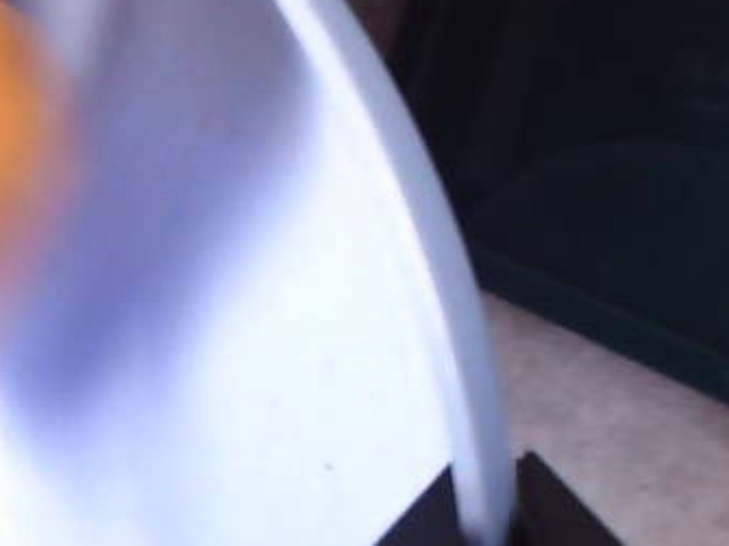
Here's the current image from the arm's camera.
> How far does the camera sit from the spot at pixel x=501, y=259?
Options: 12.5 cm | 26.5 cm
26.5 cm
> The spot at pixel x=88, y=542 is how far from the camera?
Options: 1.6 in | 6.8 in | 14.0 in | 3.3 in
6.8 in
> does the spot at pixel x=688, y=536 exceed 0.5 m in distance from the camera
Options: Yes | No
No
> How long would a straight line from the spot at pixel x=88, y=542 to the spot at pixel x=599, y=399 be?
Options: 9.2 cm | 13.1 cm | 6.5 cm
13.1 cm
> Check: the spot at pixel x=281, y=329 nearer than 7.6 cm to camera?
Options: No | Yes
No
